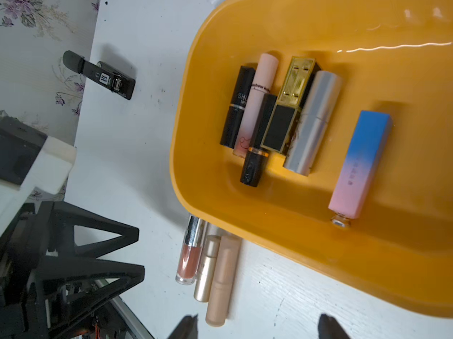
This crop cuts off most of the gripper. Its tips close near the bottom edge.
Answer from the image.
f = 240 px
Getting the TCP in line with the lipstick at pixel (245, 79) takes 10 millimetres to the left and 73 millimetres up.
